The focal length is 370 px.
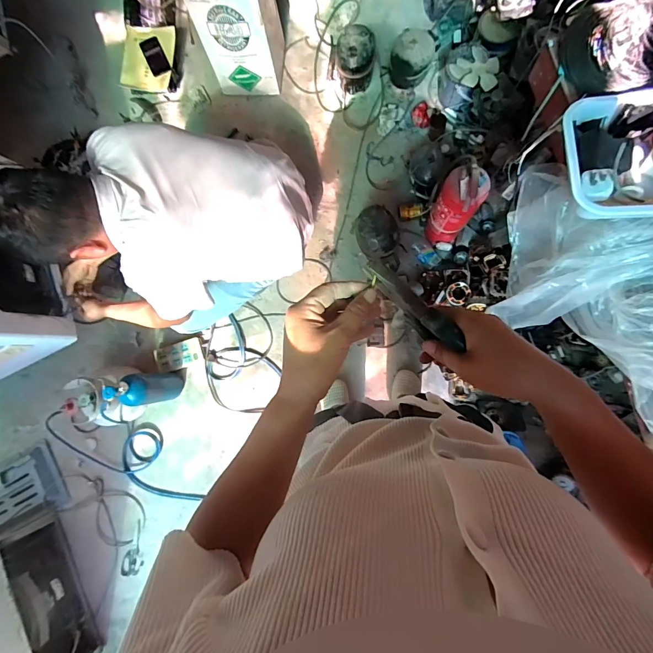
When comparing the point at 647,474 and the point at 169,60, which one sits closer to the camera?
the point at 647,474

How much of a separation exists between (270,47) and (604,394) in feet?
5.563

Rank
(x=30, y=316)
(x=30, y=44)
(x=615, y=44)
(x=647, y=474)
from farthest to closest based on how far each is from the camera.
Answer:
(x=30, y=44), (x=30, y=316), (x=615, y=44), (x=647, y=474)

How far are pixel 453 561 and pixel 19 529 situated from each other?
1.707 m

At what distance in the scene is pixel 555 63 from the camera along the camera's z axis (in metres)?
0.759

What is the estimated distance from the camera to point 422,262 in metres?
1.364

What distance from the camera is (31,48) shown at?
4.369 feet

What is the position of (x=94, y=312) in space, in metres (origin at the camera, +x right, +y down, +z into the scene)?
(-0.722, -0.042, 1.136)

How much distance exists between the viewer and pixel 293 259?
1104mm

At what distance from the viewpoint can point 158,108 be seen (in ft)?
4.964

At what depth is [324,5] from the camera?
143.0cm

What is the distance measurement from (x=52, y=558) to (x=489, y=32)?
7.742 ft

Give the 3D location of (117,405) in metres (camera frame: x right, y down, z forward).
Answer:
(-0.699, 0.264, 1.222)

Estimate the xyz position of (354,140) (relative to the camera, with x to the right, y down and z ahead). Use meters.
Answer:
(0.115, -0.754, 1.483)

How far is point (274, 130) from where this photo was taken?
1532 mm

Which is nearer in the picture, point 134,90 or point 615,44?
point 615,44

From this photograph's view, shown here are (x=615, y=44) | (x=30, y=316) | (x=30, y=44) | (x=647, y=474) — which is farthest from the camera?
(x=30, y=44)

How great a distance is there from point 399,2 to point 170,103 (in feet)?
3.369

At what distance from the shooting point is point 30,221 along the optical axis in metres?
0.677

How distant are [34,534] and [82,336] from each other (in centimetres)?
73.8

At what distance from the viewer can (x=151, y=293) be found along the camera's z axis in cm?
91.6

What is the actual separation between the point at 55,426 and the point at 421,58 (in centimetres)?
186.8

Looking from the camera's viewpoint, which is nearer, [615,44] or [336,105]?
[615,44]
